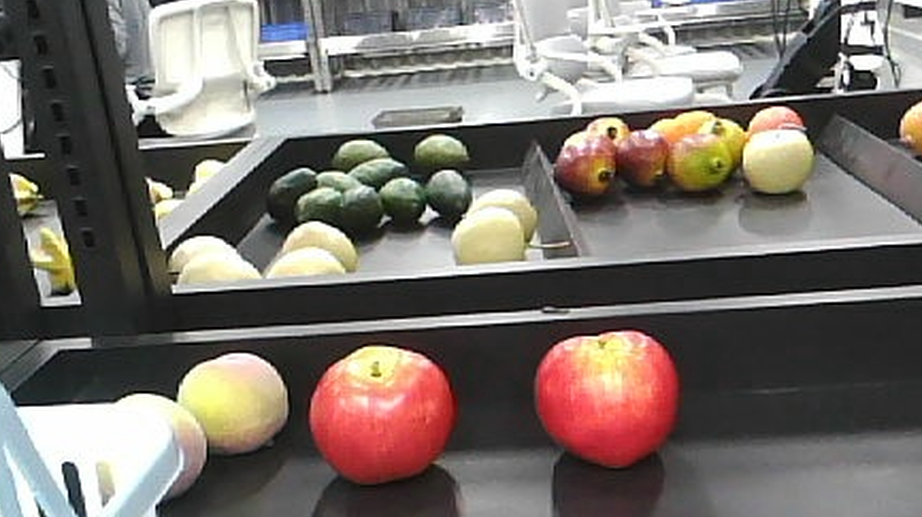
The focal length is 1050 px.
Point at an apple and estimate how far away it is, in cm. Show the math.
Position in the image: (603, 386)
Edge pixels: (537, 398), (678, 398)
Apparent size = 678 − 537 = 141 px
Physical size ≈ 9.5 cm
Depth = focal length × physical size ÷ apparent size = 1050 × 9.5 ÷ 141 = 70.7 cm
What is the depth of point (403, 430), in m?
0.698
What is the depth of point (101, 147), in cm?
82.4
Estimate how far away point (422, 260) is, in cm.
119.7
